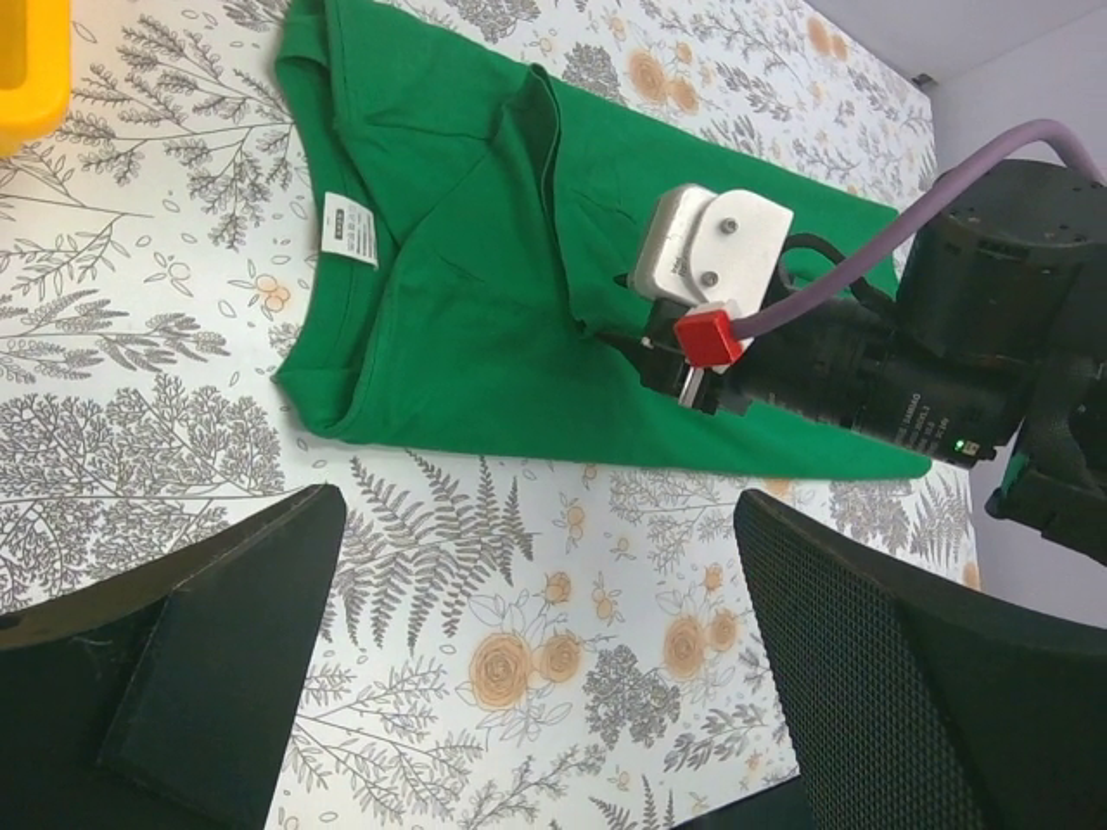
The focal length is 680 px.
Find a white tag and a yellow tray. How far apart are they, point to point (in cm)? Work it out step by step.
White tag: at (348, 223), depth: about 33.2 cm
Yellow tray: at (31, 38), depth: about 21.6 cm
Gap in the image plane: about 7.5 cm
Depth gap = 33.2 - 21.6 = 11.6 cm
Total distance = sqrt(gap in the image plane^2 + depth gap^2) = sqrt(7.5^2 + 11.6^2) = 13.8 cm
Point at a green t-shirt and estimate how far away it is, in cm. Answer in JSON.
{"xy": [509, 185], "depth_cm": 39.7}
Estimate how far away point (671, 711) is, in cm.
43.7
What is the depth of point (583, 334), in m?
0.41
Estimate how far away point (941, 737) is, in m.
0.07
